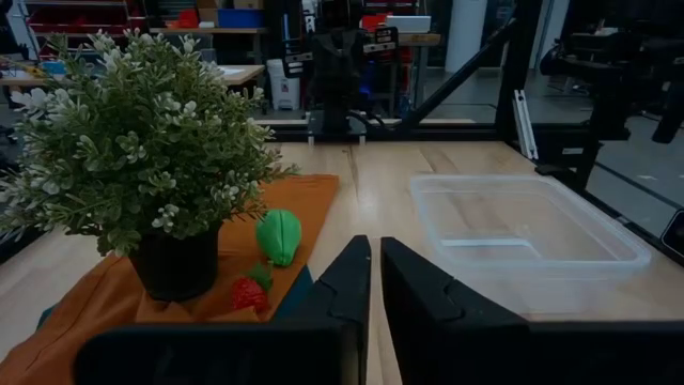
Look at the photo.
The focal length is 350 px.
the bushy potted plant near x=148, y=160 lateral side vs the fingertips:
left
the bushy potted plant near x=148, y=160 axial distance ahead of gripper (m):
0.112
